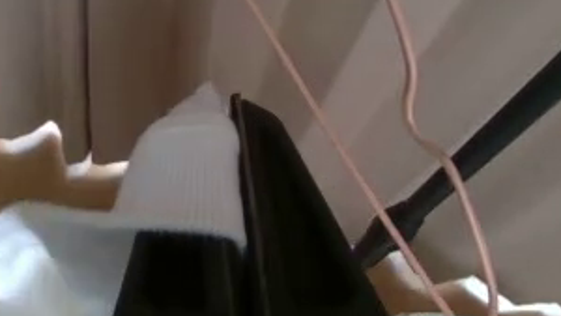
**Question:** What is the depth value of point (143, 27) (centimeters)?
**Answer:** I'd say 99.3 cm.

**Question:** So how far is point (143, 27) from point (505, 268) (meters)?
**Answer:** 0.907 m

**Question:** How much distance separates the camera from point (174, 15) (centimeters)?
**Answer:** The camera is 96.3 cm from point (174, 15).

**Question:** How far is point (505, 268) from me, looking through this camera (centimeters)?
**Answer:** I'd estimate 136.3 cm.

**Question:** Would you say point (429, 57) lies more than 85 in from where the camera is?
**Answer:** No

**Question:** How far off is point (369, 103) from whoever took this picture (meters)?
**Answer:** That's 1.026 m.

